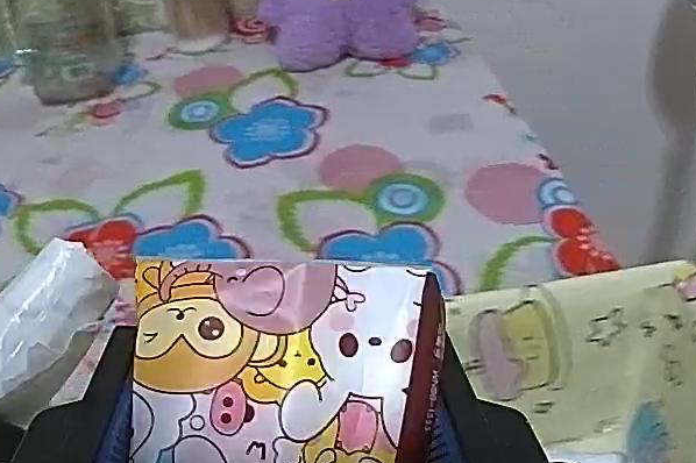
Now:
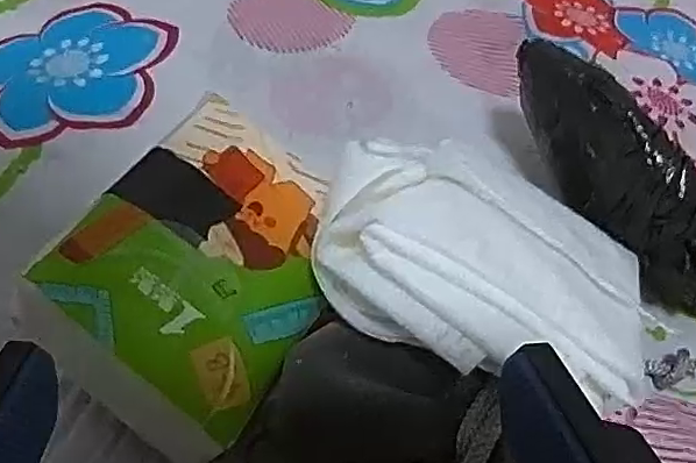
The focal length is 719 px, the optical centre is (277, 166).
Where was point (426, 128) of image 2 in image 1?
out of view
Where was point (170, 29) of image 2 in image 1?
out of view
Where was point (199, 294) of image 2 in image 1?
out of view
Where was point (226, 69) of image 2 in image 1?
out of view
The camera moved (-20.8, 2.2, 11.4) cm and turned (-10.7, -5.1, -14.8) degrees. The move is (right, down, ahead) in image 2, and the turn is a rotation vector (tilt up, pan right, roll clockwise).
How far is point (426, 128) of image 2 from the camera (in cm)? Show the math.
In image 1: out of view, so can't triangulate
Depth ≈ 24.8 cm
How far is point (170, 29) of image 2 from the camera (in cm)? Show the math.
In image 1: out of view, so can't triangulate
Depth ≈ 29.2 cm
